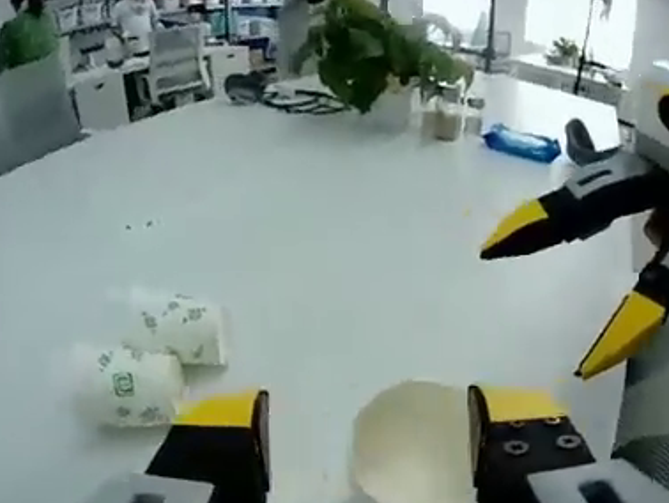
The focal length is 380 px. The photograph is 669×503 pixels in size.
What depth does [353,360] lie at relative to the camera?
31.8cm

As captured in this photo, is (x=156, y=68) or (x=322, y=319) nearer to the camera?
(x=322, y=319)

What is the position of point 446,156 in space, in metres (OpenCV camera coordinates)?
(0.222, -0.186, 0.703)

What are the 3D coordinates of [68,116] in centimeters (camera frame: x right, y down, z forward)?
(-102.9, -47.5, 108.9)

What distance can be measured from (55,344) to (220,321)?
208mm

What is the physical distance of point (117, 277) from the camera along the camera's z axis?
0.40 m

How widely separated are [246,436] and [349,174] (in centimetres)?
57.2

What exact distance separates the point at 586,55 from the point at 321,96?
245.1cm

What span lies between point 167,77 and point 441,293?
2933mm

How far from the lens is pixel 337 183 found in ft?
1.96

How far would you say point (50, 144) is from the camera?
3.503 feet

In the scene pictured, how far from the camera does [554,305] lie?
36.1cm

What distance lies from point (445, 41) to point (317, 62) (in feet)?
0.96

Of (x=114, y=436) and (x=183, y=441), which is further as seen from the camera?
(x=114, y=436)

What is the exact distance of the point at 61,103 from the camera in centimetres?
105.5

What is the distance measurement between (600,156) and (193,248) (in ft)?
2.55

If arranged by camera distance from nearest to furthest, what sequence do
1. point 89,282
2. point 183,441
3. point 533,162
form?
1. point 183,441
2. point 89,282
3. point 533,162

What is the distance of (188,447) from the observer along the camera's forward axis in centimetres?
7.8

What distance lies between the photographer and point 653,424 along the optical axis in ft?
0.75

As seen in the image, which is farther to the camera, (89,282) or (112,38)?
(112,38)

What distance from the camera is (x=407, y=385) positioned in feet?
0.56

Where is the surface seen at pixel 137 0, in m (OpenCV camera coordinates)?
(-2.181, -2.557, 2.904)

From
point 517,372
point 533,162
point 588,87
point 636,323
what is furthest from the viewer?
point 588,87
